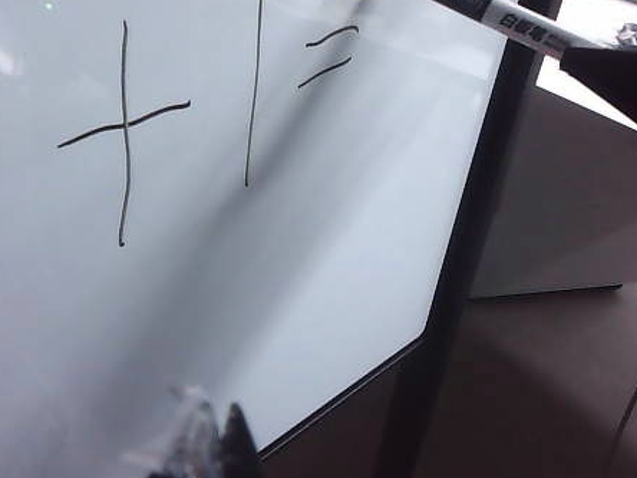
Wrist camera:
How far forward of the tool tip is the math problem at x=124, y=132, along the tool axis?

Approx. 18.6cm

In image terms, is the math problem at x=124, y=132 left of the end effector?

Yes

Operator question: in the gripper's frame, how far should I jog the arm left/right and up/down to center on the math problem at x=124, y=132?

Left by 5.9cm; down by 4.3cm

